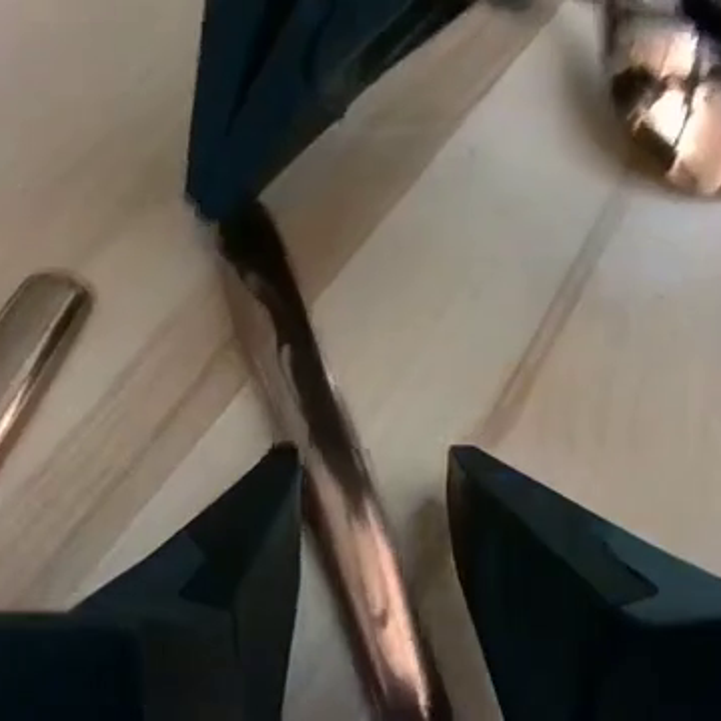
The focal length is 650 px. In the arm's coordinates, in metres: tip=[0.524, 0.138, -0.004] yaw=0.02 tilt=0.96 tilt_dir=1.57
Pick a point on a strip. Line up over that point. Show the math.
Strip: at (307, 401)
Where the gripper would land: (373, 479)
Error right in the image ≈ -0.012 m
Error up in the image ≈ 0.015 m
Image right, in the arm's axes = (cos(yaw), sin(yaw)) = (cos(0.02), sin(0.02)) = (1.000, 0.020)
Image up, in the arm's axes = (-sin(yaw), cos(yaw)) = (-0.020, 1.000)
Move = error right × image right + error up × image up = -0.012 × (1.000, 0.020) + 0.015 × (-0.020, 1.000) = (-0.012, 0.015) m
New position = tip + move = (0.524, 0.138) + (-0.012, 0.015) = (0.512, 0.153) m
Distance to move = √((-0.012)² + 0.015²) = 0.019 m
Lined up before moving (within 0.02 m)? 0.019 < 0.02, so yes
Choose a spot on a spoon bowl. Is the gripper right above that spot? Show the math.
Spoon bowl: at (687, 121)
Where the gripper would land: (373, 479)
Error right in the image ≈ 0.080 m
Error up in the image ≈ 0.090 m
Image right, in the arm's axes = (cos(yaw), sin(yaw)) = (cos(0.02), sin(0.02)) = (1.000, 0.020)
Image up, in the arm's axes = (-sin(yaw), cos(yaw)) = (-0.020, 1.000)
Move = error right × image right + error up × image up = 0.080 × (1.000, 0.020) + 0.090 × (-0.020, 1.000) = (0.078, 0.092) m
New position = tip + move = (0.524, 0.138) + (0.078, 0.092) = (0.602, 0.230) m
Distance to move = √(0.078² + 0.092²) = 0.121 m
Lined up (within 0.02 m)? 0.121 ≥ 0.02, so no
